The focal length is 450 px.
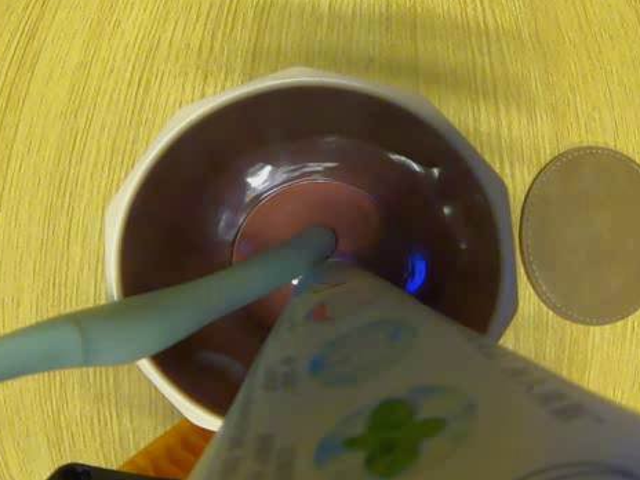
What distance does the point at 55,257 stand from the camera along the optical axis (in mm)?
198

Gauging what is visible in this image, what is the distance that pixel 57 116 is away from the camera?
19.8cm

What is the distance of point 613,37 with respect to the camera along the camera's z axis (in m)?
0.204

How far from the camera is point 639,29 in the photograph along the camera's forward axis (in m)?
0.204

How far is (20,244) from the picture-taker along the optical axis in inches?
7.79

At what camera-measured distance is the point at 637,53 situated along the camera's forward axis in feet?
0.673

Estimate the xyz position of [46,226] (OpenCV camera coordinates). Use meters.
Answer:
(-0.142, -0.004, 0.198)

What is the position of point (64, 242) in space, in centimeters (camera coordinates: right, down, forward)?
(-13.0, 0.5, 19.8)

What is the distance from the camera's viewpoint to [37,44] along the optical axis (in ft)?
0.653

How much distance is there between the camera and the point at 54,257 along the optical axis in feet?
0.651

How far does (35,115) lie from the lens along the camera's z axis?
198mm
